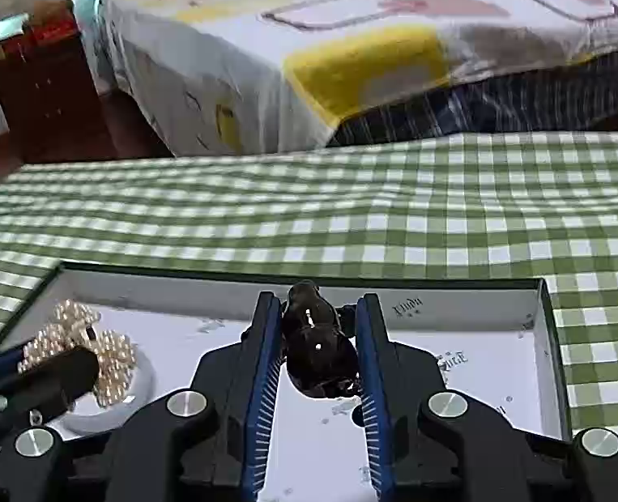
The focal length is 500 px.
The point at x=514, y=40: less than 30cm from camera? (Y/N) N
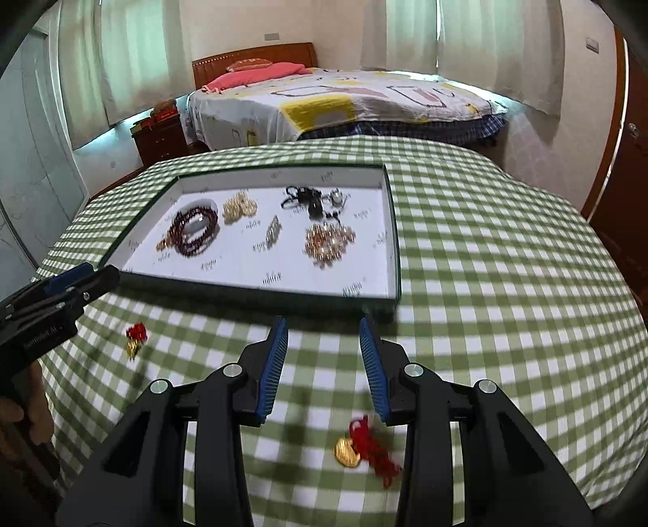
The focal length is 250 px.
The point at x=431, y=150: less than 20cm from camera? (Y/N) N
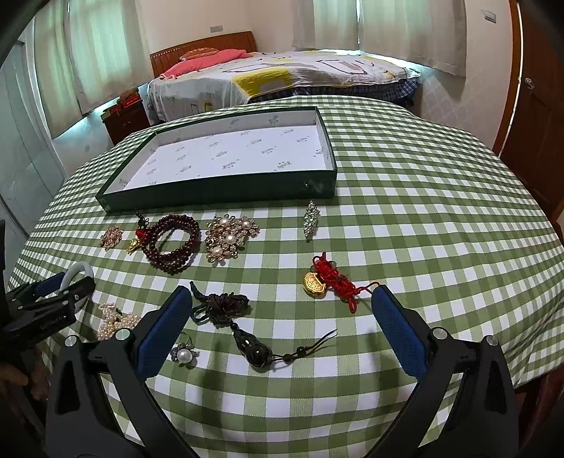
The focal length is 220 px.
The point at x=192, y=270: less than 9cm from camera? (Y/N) N
